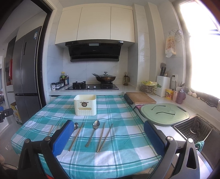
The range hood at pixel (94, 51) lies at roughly 125.6cm from the camera.
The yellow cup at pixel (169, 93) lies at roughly 77.5cm from the camera.
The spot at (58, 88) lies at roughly 109.7cm from the camera.
